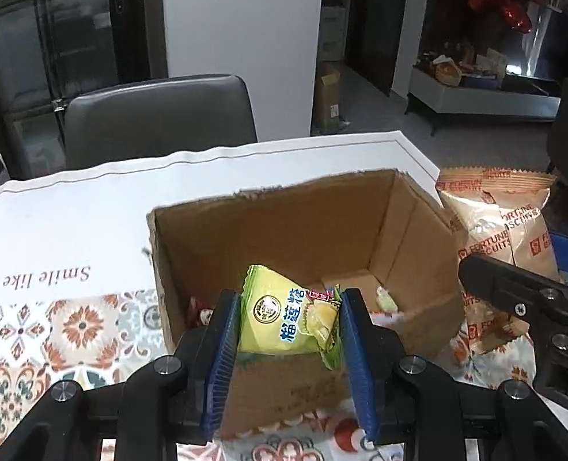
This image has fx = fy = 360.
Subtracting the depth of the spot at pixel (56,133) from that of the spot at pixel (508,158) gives 0.82 m.
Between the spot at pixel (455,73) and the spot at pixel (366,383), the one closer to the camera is the spot at pixel (366,383).
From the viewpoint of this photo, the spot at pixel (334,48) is 3.26 m away.
